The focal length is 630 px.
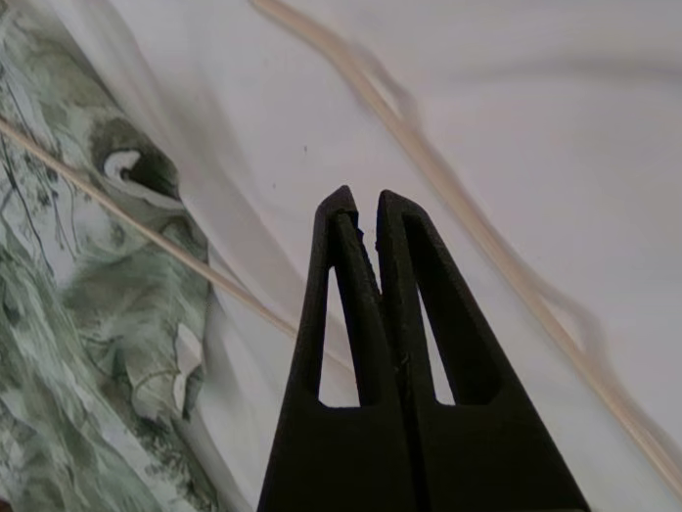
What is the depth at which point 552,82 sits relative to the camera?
0.139m

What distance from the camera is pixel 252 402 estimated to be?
289 millimetres

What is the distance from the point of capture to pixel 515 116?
0.483 ft

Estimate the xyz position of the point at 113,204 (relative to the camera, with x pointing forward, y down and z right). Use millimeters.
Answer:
(255, -21, -93)

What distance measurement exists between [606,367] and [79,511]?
1.646 ft

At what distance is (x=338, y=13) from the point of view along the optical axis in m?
0.160

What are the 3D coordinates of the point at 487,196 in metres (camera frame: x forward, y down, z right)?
(0.161, -0.015, 0.037)

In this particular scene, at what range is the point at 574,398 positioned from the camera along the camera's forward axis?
0.172 metres

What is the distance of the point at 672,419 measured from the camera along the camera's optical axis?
0.516ft

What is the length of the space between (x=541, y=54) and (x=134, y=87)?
0.476ft

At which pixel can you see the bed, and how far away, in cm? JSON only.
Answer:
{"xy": [675, 175], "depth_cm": 13.4}

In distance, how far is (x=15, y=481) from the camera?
21.76 inches

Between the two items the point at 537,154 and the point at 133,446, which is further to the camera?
the point at 133,446

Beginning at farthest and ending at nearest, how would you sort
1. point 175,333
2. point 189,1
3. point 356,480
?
point 175,333 → point 189,1 → point 356,480

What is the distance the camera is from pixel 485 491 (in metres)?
0.073

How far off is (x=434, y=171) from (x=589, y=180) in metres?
0.039

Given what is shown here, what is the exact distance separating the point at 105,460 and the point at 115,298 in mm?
206

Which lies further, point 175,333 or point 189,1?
point 175,333
